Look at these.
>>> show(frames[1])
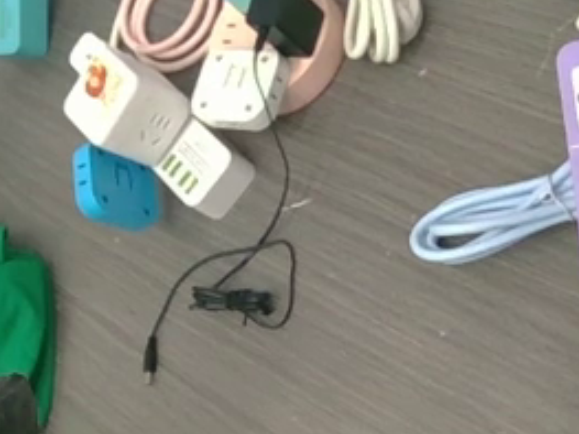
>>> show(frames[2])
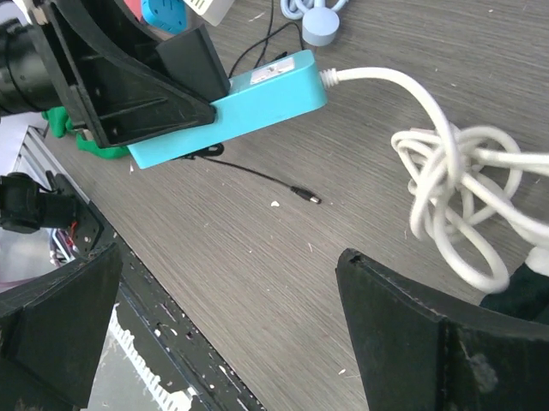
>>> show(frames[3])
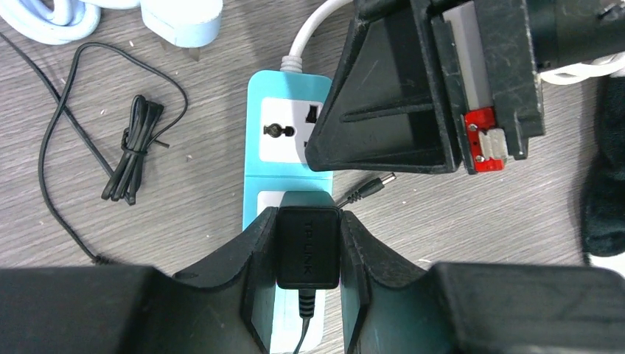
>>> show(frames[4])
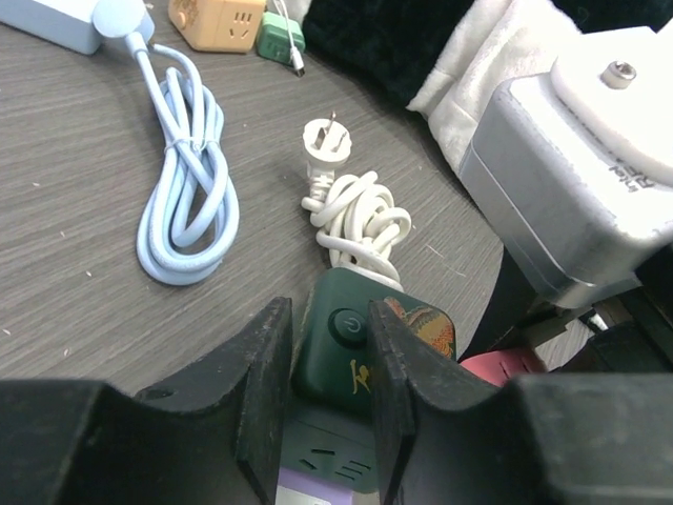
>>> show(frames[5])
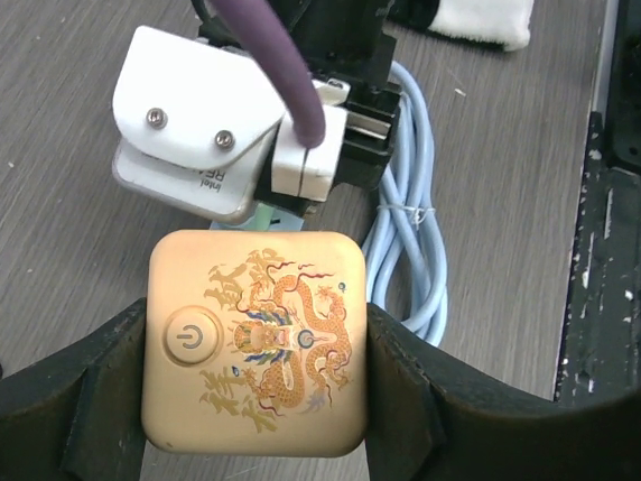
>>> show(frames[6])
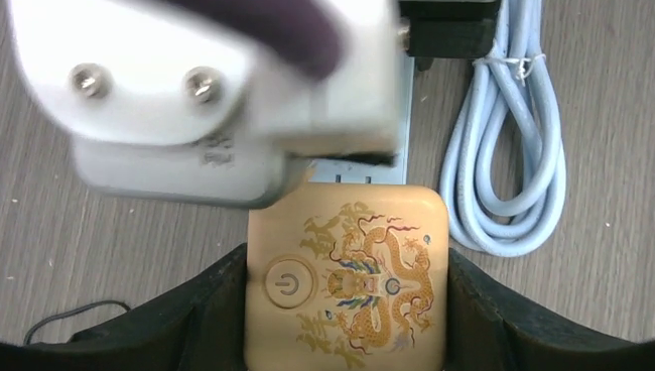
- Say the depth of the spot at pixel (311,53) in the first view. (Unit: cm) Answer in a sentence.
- That's 65.6 cm.
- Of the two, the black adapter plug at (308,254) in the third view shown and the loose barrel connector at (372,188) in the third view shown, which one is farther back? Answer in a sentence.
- The loose barrel connector is further.
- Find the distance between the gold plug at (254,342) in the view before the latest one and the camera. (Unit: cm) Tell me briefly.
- Approximately 11.4 cm.
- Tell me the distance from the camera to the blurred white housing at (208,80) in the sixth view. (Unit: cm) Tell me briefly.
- Roughly 6.4 cm.
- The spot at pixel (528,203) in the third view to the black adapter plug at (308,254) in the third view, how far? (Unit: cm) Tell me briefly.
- Roughly 20.8 cm in a straight line.
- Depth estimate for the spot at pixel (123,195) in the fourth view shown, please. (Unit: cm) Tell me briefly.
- Maybe 26.0 cm.
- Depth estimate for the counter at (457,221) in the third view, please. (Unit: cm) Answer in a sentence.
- Its depth is about 23.9 cm.
